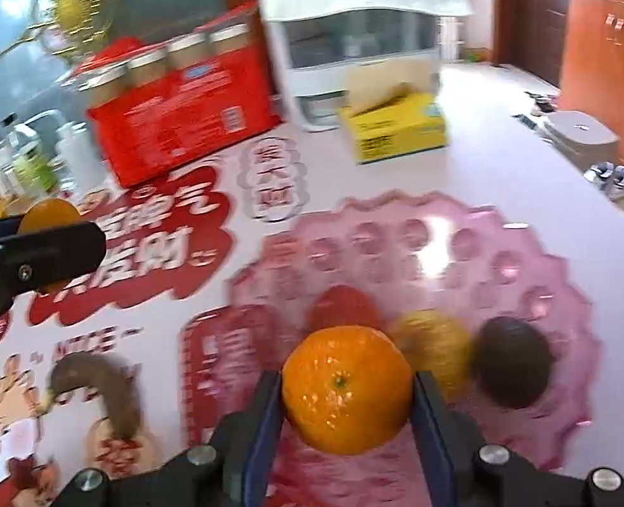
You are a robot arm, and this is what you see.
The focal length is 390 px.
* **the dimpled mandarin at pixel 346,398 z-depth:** 9.6 centimeters.
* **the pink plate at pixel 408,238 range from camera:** 34.4 centimeters.
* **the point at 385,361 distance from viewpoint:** 10.3 centimeters.
